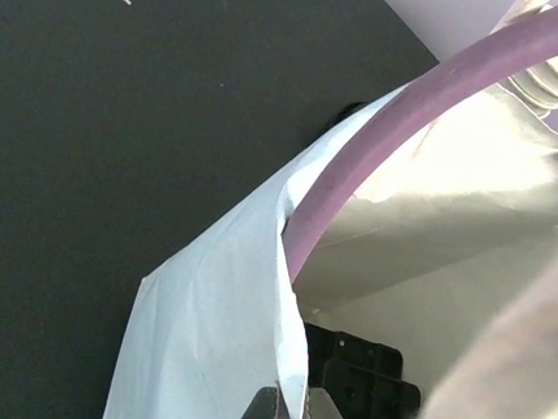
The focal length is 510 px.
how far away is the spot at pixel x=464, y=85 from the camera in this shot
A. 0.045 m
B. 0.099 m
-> B
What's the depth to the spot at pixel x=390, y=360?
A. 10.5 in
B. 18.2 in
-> A
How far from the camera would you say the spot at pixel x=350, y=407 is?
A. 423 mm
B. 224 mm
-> B
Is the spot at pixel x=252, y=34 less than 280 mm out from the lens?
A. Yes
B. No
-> B
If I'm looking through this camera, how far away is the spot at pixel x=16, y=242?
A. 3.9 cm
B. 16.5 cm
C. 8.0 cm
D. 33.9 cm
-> D
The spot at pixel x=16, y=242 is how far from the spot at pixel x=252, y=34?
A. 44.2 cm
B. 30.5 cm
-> B
